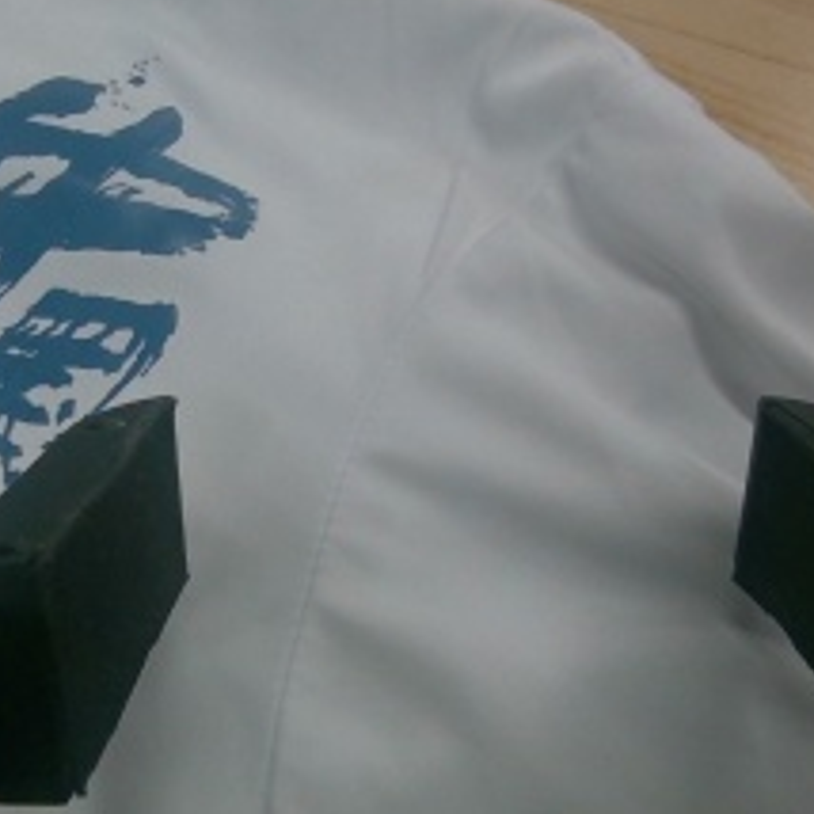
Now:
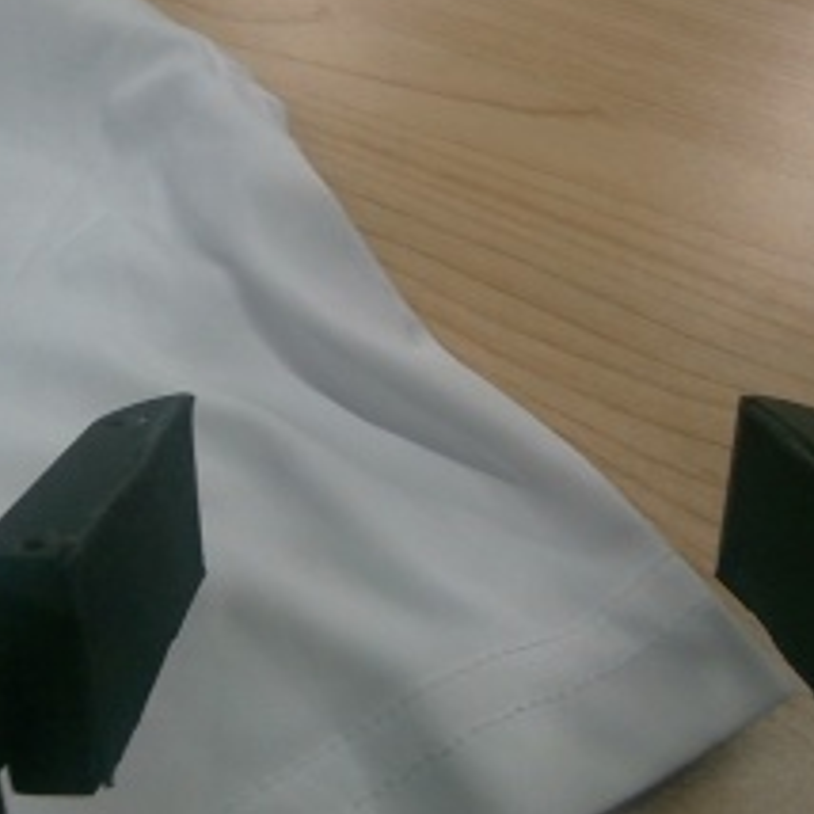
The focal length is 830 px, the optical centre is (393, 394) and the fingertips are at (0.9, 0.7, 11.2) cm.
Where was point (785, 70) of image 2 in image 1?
out of view
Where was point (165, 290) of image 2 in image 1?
[600, 315]
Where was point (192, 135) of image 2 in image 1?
[620, 137]
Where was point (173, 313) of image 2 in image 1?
[610, 342]
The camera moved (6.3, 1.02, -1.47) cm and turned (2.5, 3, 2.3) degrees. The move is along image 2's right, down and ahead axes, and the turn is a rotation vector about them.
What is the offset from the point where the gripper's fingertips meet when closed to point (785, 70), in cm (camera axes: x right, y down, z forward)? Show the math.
Same point in image 1: out of view, so can't triangulate
Depth by eye ≈ 17.3 cm
Right of the camera = (x − centre x) × depth ÷ focal length = (785 − 393) × 17.3 ÷ 830 = 8.2 cm
Down from the camera = (y − centre y) × depth ÷ focal length = (70 − 394) × 17.3 ÷ 830 = -6.8 cm
From the fingertips = (right, down, depth) − fingertips = (8.2, -6.8, 17.3) − (0.9, 0.7, 11.2) = (7.3, -7.5, 6.1) cm
Between the fingers? no
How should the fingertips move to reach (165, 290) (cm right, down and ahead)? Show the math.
Same point in image 1: (600, 315)
Lens distortion: small
Without the rotation = (600, 315) rotated by (-2.5, -3, -2.3) degrees = (551, 345)
Disparity in x = 551 − 165 = 386 px
Pixels from centre = 551 − 393 = 158 px
Depth = (focal length × move right − pixels from centre × move ahead) ÷ disparity = (830 × 6.3 − 158 × (-1.47)) ÷ 386 = (5229 − (-232.26)) ÷ 386 = 5461.26 ÷ 386 = 14.1 cm
Right of the camera = (x − centre x) × depth ÷ focal length = (165 − 393) × 14.1 ÷ 830 = -3.9 cm
Down from the camera = (y − centre y) × depth ÷ focal length = (290 − 394) × 14.1 ÷ 830 = -1.8 cm
From the fingertips = (right, down, depth) − fingertips = (-3.9, -1.8, 14.1) − (0.9, 0.7, 11.2) = (-4.8, -2.5, 2.9) cm
Between the fingers? no
